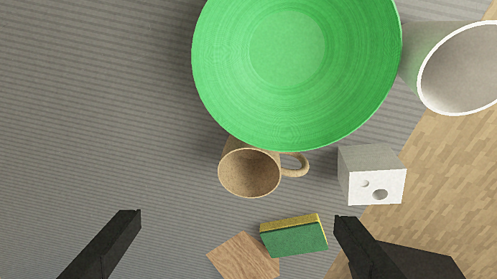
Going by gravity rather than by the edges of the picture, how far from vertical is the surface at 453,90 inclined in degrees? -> 7°
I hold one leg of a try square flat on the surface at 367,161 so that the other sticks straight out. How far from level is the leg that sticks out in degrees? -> 0°
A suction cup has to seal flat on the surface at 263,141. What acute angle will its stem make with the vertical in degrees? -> 73°
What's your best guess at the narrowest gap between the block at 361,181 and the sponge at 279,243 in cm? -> 8.5 centimeters
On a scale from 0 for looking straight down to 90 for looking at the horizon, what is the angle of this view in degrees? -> 32°
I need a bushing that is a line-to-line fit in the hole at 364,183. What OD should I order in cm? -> 1.3 centimeters
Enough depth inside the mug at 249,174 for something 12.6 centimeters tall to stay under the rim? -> no
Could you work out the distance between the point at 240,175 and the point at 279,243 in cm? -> 18.4 centimeters
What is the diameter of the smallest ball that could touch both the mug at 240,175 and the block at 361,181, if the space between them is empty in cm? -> 4.9 centimeters
